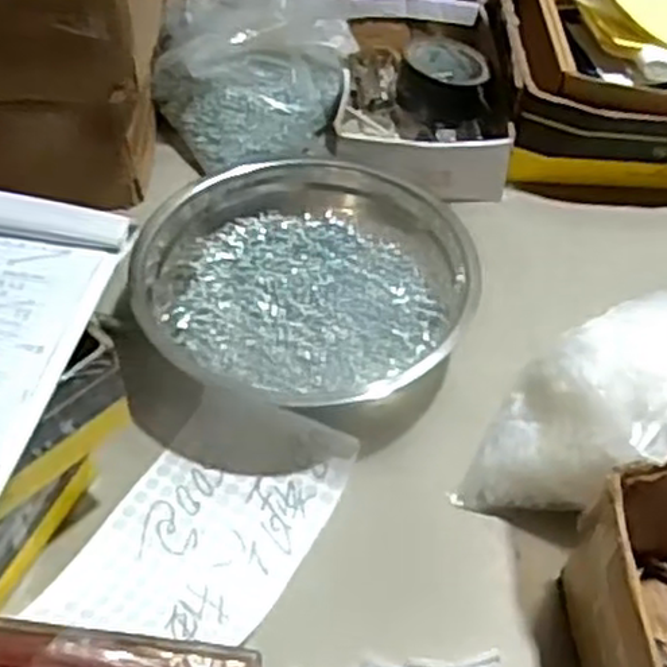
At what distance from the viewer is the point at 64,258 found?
22.00 inches

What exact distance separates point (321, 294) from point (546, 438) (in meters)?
0.224

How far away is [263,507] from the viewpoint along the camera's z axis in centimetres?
64.3

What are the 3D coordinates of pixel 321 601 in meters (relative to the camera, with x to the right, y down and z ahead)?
(-0.007, 0.168, 0.596)

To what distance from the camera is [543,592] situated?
0.606 metres

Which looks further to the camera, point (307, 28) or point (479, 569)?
point (307, 28)

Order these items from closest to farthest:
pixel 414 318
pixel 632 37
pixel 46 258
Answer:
pixel 46 258, pixel 414 318, pixel 632 37

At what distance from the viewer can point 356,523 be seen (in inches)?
24.90

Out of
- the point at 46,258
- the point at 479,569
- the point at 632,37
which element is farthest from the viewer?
the point at 632,37

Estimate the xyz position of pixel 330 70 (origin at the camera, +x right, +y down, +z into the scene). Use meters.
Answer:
(-0.002, -0.247, 0.864)

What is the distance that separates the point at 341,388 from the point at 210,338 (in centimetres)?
10.6

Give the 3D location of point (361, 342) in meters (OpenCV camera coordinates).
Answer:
(0.022, 0.007, 0.713)

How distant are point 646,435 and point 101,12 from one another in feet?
1.547

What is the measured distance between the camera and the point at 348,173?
0.706 meters

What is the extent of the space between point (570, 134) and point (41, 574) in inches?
21.67

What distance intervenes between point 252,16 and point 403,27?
0.647ft

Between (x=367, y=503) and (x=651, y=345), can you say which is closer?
(x=651, y=345)

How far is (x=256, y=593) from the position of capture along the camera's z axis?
60.2cm

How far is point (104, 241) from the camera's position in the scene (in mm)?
563

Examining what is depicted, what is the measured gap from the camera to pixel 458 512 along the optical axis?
2.091ft

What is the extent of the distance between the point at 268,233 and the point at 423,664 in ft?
1.216

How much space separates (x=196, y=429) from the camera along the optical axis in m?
0.676

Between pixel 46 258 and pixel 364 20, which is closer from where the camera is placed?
pixel 46 258
